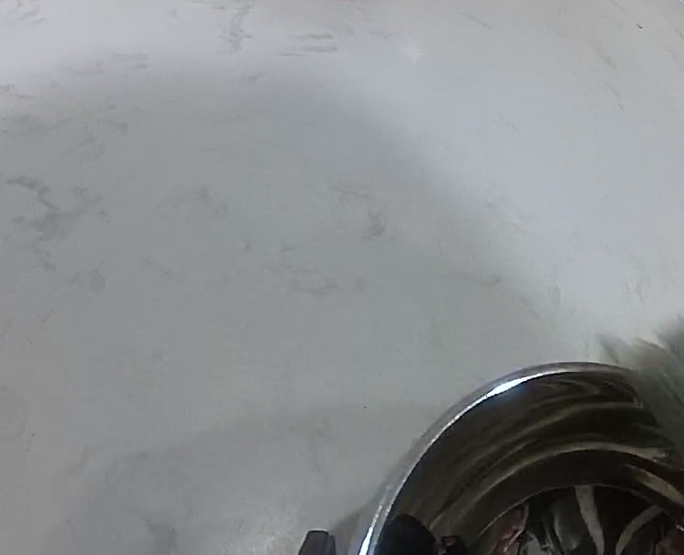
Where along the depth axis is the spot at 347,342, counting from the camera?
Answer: 8.2 in.
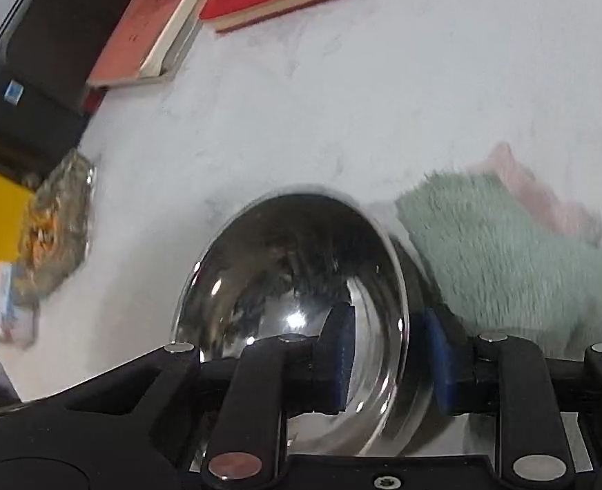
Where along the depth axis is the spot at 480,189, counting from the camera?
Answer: 5.5 in.
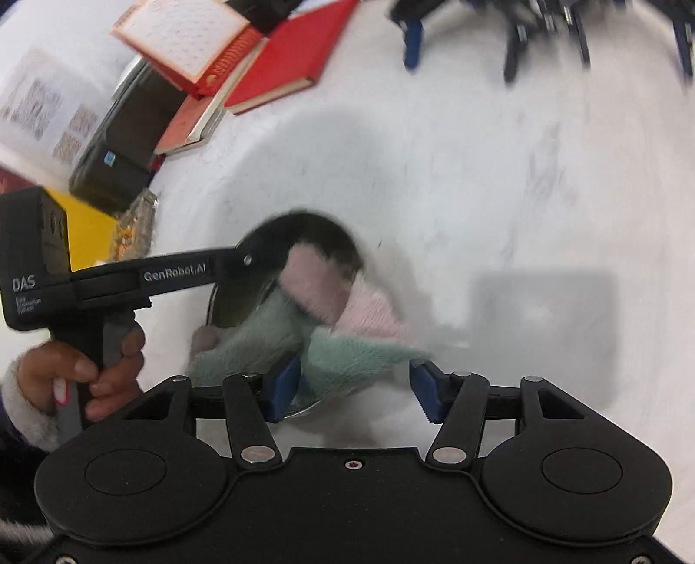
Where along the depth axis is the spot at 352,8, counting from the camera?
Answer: 14.4 in.
